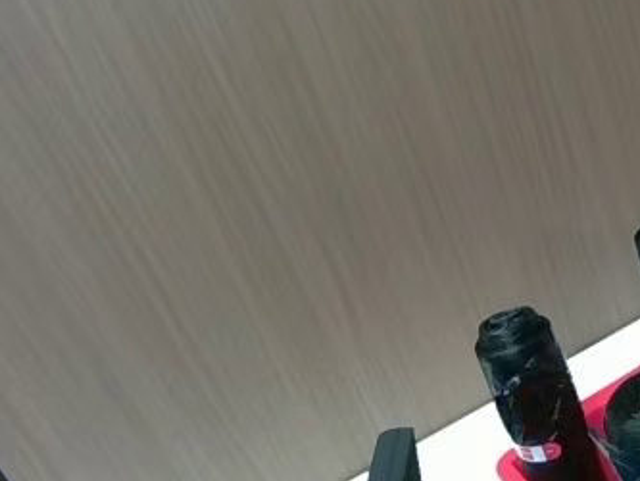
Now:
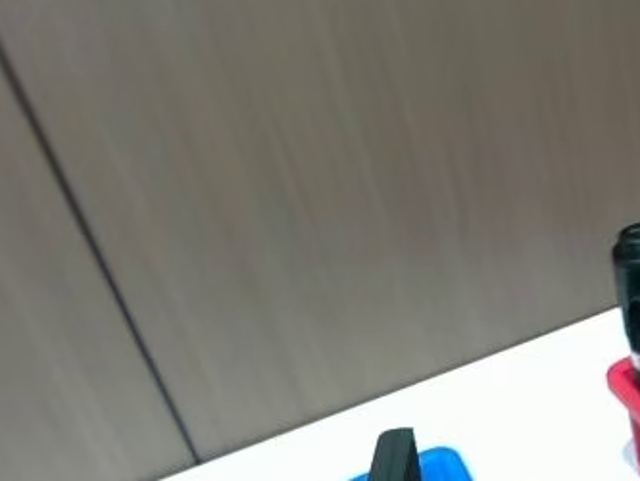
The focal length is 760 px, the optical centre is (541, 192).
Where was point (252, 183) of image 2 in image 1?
[123, 316]
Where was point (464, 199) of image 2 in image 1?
[351, 299]
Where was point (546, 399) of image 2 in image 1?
out of view
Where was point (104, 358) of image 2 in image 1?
out of view
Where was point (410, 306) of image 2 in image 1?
[310, 416]
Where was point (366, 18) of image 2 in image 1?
[222, 134]
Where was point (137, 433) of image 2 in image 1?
out of view
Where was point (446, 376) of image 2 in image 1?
out of view
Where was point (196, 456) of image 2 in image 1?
out of view
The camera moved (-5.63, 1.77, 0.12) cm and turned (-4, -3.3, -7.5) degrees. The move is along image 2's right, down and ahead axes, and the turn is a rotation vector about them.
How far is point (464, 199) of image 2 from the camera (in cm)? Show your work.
Match in image 1: (351, 299)
Lens distortion: small
Without the rotation = (351, 299) rotated by (4, 3.3, 7.5) degrees = (389, 222)
Shift in x = 389 - 464 = -75 px
Pixels from centre = 389 - 541 = -152 px
Depth = (focal length * move right - pixels from centre * move ahead) / shift = (760 * (-5.63) - (-152) * 0.12) / (-75) = (-4278.8 - (-18.24)) / (-75) = -4260.56 / (-75) = 56.8 cm
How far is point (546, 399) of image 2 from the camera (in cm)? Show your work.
Match in image 1: out of view, so can't triangulate
Estimated depth ≈ 55.6 cm
